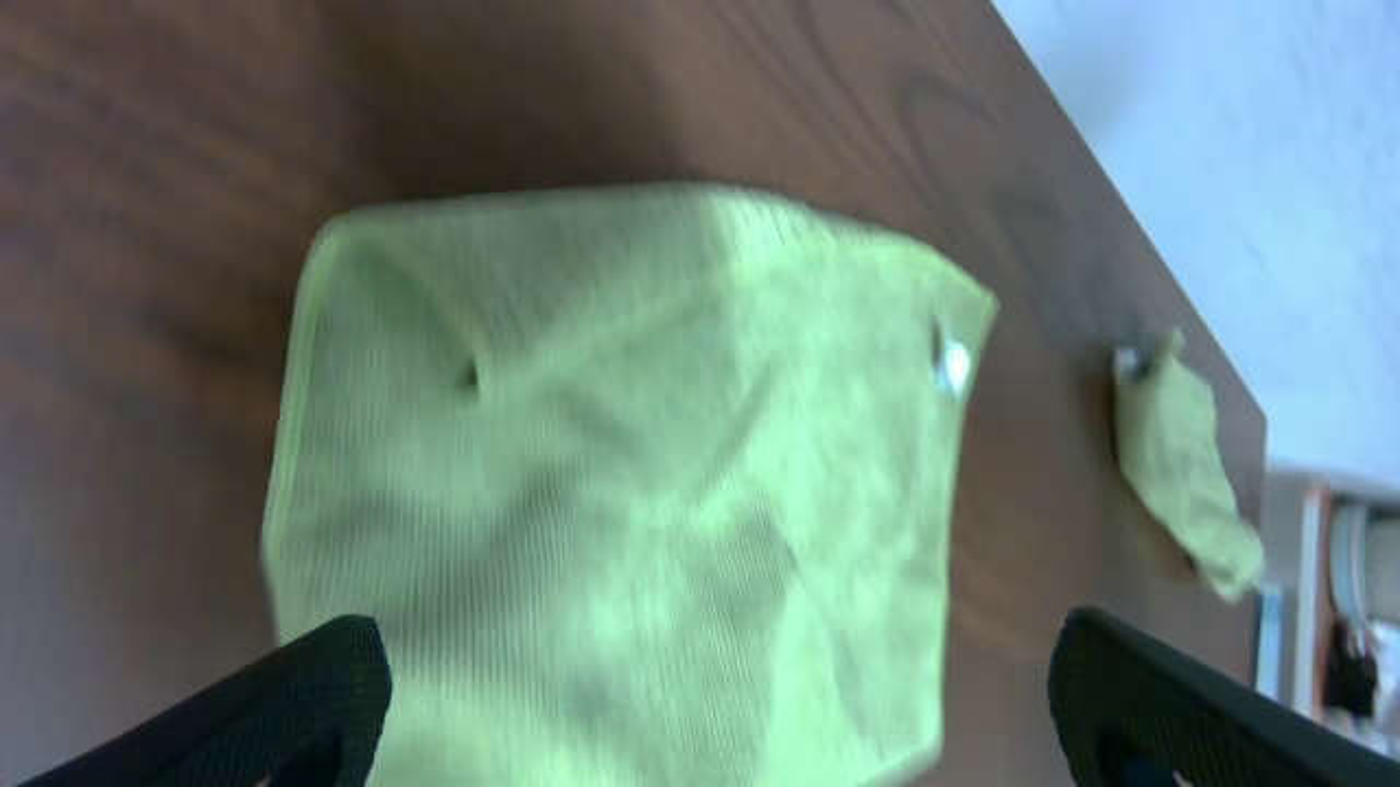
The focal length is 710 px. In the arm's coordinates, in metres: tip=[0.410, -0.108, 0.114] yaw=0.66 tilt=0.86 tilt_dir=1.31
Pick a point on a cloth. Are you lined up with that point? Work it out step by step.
Cloth: pixel (624, 396)
Going straight down, the gripper lands at: (386, 531)
Error right in the picture ~ 0.070 m
Error up in the picture ~ 0.037 m
Picture right, in the arm's axes = (cos(yaw), sin(yaw)) = (cos(0.66), sin(0.66)) = (0.790, 0.613)
Picture up, in the arm's axes = (-sin(yaw), cos(yaw)) = (-0.613, 0.790)
Move = error right * picture right + error up * picture up = 0.070 * (0.790, 0.613) + 0.037 * (-0.613, 0.790) = (0.033, 0.072) m
New position = tip + move = (0.410, -0.108) + (0.033, 0.072) = (0.443, -0.036) m
Length of the move = sqrt(0.033**2 + 0.072**2) = 0.079 m
Lined up (within 0.02 m)? 0.079 >= 0.02, so no
